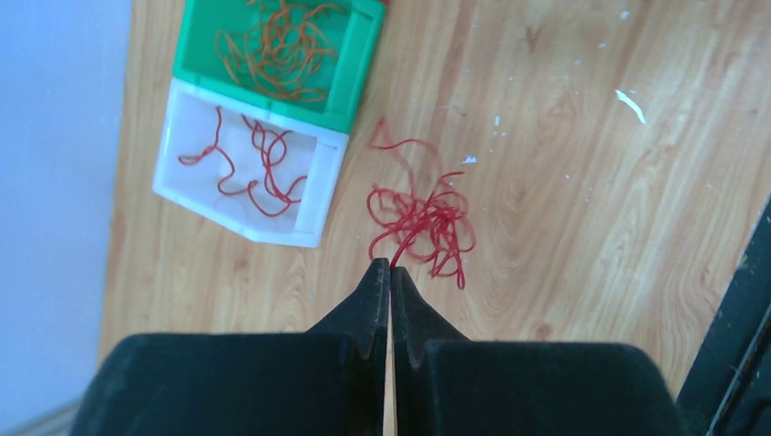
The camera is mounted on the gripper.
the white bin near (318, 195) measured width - 4.6 in
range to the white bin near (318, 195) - 15.3 in
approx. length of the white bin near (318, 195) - 7.3 in
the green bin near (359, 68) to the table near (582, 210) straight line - 9.3 in
